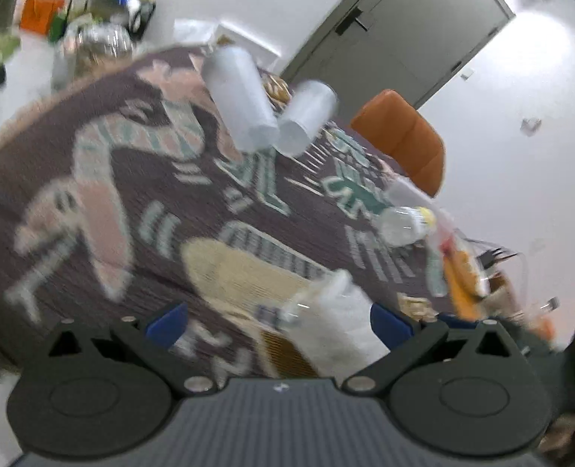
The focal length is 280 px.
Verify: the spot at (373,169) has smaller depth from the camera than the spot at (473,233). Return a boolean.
true
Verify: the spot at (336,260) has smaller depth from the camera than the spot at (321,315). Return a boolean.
false
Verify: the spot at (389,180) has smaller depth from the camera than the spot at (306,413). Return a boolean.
false
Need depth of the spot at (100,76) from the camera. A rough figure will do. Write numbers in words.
two hundred fifty-two millimetres
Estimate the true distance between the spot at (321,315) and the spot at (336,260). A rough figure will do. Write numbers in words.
one hundred forty-four millimetres
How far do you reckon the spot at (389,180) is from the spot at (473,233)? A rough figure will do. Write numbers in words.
seven hundred forty-four millimetres
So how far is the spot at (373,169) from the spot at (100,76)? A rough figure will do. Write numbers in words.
five hundred forty-two millimetres
